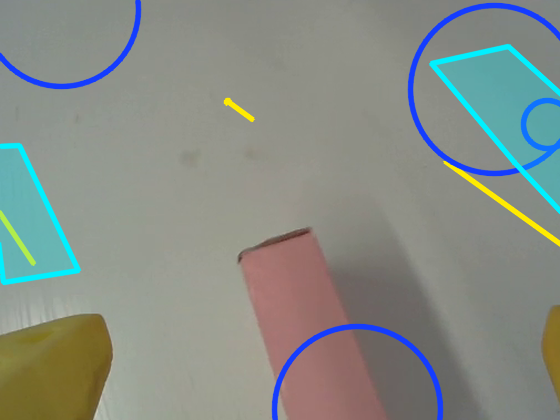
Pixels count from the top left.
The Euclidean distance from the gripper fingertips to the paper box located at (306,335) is 12 centimeters.
